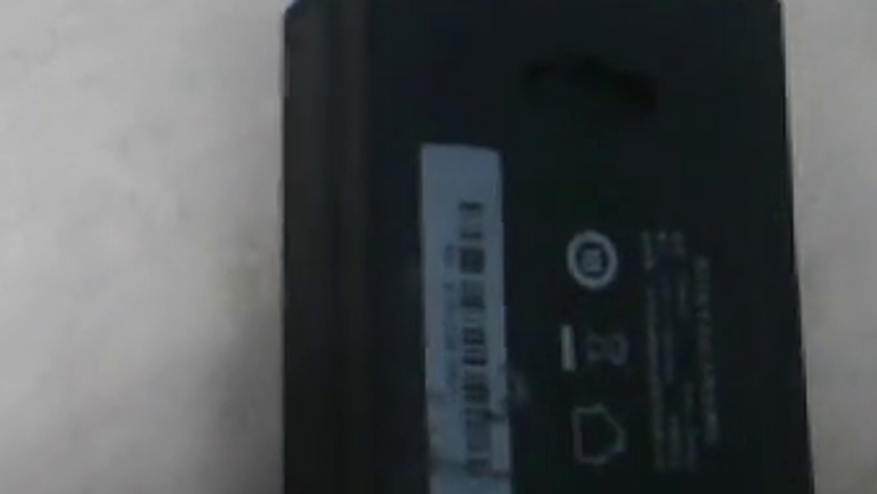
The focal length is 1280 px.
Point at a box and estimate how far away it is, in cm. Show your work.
Location: (554, 333)
Opposite edges: (283, 362), (799, 338)
Size in pixels = √((799 − 283)² + (362 − 338)²) = 517 px
Actual size ≈ 5.5 cm
Distance = focal length × actual size ÷ size in pixels = 1280 × 5.5 ÷ 517 = 13.6 cm
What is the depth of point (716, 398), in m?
0.134
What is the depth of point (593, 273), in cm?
13.1
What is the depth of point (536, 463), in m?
0.125
